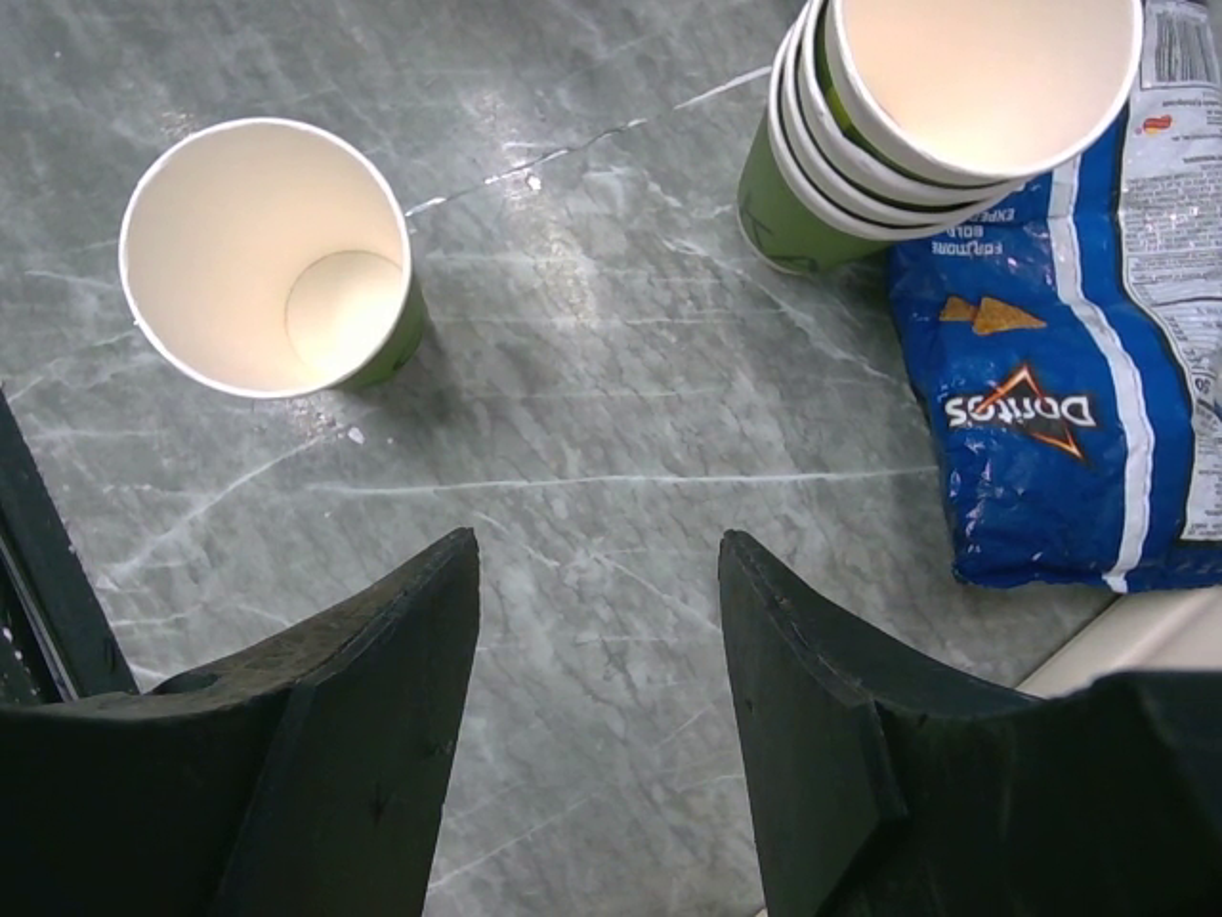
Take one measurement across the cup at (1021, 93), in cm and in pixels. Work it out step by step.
True size: about 8.1 cm
Edge pixels: (837, 93), (1129, 93)
Size in pixels = 1129 - 837 = 292 px
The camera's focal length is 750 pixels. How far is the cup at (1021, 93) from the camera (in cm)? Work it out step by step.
Distance = focal length * true size / size in pixels = 750 * 8.1 / 292 = 20.8 cm
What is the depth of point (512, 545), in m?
0.348
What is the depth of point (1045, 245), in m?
0.346
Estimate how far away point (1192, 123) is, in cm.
33.3
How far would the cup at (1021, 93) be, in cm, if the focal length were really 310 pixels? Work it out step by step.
Distance = focal length * true size / size in pixels = 310 * 8.1 / 292 = 8.6 cm
